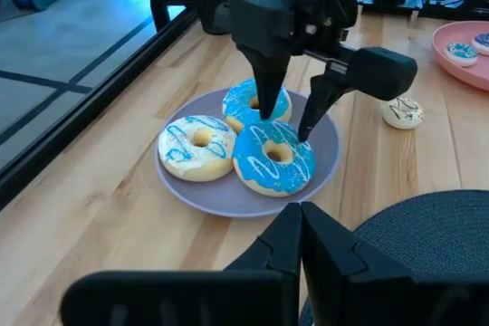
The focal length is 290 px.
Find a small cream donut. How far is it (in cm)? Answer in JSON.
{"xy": [196, 144], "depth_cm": 30.4}
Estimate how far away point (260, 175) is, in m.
0.269
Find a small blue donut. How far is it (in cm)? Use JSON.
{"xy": [276, 176], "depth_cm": 27.0}
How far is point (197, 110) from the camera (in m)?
0.357
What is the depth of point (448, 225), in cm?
27.3
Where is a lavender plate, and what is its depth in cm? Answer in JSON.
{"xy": [222, 197], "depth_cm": 28.8}
